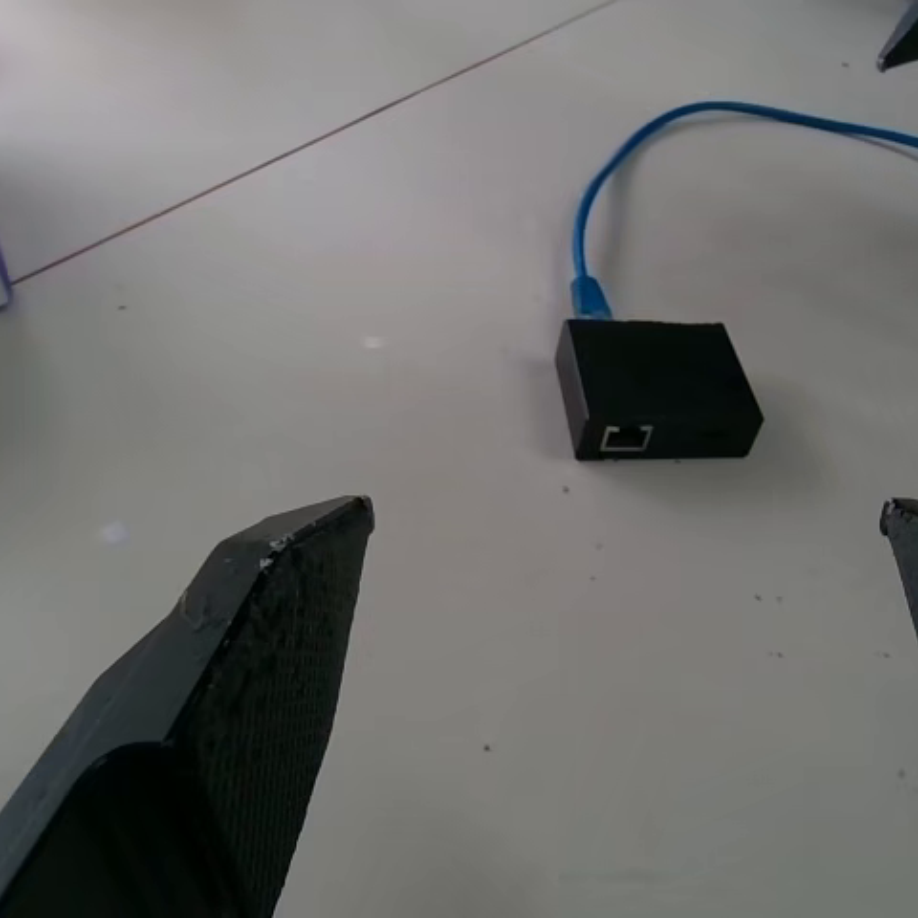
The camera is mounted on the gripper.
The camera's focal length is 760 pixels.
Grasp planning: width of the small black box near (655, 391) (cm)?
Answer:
5.4 cm
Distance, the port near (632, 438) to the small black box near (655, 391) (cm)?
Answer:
1.6 cm
